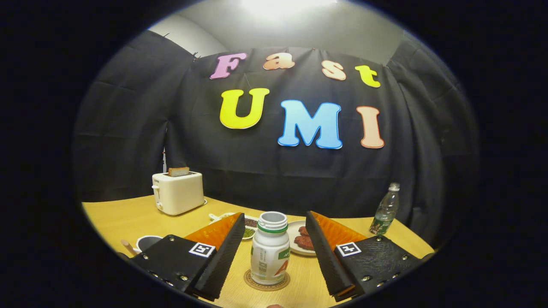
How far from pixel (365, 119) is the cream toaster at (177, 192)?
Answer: 1.044 m
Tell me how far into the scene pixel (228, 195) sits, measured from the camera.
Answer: 0.814 m
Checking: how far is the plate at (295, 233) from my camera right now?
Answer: 0.393 m
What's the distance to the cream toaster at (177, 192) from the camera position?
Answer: 0.460 m
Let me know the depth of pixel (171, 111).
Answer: 0.943 m
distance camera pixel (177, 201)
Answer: 0.443 m
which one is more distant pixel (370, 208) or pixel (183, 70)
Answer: pixel (183, 70)
